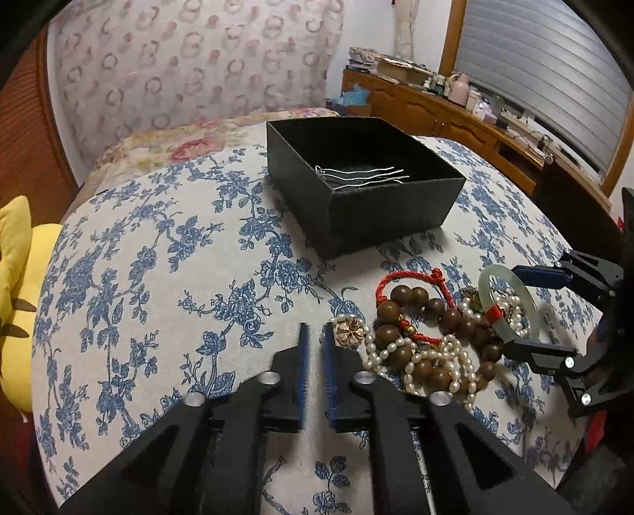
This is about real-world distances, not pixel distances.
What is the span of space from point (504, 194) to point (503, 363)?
29.4 cm

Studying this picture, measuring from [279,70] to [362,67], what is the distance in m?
0.704

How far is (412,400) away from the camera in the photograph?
0.069 meters

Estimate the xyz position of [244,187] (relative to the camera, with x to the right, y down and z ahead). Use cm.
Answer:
(-6.9, -7.8, 21.6)

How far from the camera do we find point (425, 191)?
15.2 cm

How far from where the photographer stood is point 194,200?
20.1 centimetres

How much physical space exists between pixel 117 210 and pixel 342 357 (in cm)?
26.0

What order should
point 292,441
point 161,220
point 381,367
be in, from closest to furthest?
point 292,441 < point 381,367 < point 161,220

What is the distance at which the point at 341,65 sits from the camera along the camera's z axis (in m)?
1.618

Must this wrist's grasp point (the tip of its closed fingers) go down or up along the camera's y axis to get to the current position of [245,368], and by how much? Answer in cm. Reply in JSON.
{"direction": "down", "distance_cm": 1.8}

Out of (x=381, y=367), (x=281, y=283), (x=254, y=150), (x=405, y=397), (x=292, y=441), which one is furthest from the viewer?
(x=254, y=150)

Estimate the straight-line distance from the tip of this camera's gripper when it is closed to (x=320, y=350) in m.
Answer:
0.010

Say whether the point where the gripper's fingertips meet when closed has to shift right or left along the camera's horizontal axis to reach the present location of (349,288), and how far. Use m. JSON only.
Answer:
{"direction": "right", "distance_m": 0.021}

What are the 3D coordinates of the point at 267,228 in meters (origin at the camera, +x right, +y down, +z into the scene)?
(-0.038, -0.032, 0.184)

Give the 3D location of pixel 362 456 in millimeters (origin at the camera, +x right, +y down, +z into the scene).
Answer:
(23, 94, 94)

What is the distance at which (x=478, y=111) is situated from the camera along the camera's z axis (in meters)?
0.983

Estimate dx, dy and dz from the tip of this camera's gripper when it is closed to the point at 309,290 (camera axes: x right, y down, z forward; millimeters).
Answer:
(-4, -22, 23)

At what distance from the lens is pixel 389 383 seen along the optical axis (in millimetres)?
74

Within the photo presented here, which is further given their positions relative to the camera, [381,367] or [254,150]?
[254,150]

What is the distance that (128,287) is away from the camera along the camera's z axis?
139mm

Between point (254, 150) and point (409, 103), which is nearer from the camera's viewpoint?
point (254, 150)

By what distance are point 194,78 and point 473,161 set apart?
192.4 centimetres

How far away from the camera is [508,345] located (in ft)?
0.368

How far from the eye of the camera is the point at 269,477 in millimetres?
84

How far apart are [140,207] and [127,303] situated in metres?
0.115

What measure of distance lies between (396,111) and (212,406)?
190.3 centimetres
